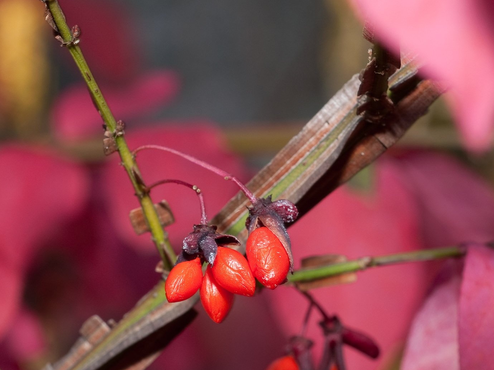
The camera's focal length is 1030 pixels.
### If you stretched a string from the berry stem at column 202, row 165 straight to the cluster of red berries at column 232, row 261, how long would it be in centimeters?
~1.6 centimetres

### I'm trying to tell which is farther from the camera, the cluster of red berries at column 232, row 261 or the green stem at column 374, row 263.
the green stem

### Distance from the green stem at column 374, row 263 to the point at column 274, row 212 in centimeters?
~2.7 centimetres

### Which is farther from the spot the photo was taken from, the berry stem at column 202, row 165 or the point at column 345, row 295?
the point at column 345, row 295

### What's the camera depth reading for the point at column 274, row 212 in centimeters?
~11.9 centimetres

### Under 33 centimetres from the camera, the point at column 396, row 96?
yes

